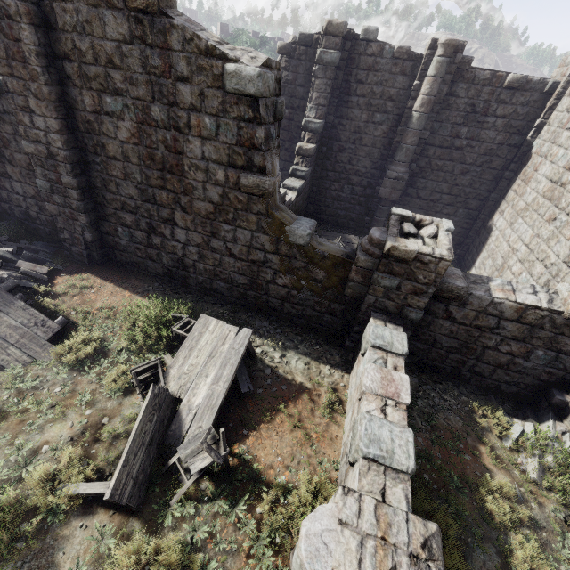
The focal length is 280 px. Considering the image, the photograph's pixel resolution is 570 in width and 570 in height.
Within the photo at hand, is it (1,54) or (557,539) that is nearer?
(557,539)

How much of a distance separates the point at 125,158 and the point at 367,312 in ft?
23.4

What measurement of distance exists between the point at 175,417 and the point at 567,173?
13011 mm

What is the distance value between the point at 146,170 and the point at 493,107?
44.0ft

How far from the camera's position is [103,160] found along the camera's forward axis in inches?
288

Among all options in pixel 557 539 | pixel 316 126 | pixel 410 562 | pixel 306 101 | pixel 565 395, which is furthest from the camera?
pixel 306 101

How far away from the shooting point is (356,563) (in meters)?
3.20

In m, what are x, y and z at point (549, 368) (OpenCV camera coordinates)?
(6.26, 1.97, 6.75)

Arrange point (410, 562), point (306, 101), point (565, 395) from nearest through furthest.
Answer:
1. point (410, 562)
2. point (565, 395)
3. point (306, 101)

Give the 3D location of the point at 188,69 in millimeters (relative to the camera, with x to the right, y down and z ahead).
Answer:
(-1898, -4224, 5598)

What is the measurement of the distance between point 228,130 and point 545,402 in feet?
32.4

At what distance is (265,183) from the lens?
6.30 m

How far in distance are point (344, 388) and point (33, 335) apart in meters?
7.10

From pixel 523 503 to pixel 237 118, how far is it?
9.36 meters

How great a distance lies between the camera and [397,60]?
1166 cm

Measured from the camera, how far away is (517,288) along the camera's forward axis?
20.9ft

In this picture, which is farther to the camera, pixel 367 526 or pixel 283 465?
pixel 283 465

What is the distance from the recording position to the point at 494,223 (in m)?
12.5

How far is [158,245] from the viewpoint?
8.37m

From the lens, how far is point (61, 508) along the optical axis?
408 cm

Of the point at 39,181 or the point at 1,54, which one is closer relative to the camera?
the point at 1,54

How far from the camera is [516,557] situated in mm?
4555

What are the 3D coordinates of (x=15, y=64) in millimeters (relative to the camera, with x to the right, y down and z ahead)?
(-5823, -4764, 6160)
